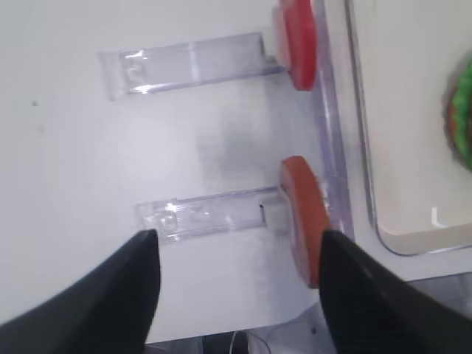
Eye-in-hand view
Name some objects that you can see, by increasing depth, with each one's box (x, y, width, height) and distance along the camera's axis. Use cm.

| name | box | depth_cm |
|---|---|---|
| orange oval block | [282, 156, 48, 132] | 22.4 |
| white plastic tray | [355, 0, 117, 255] | 30.3 |

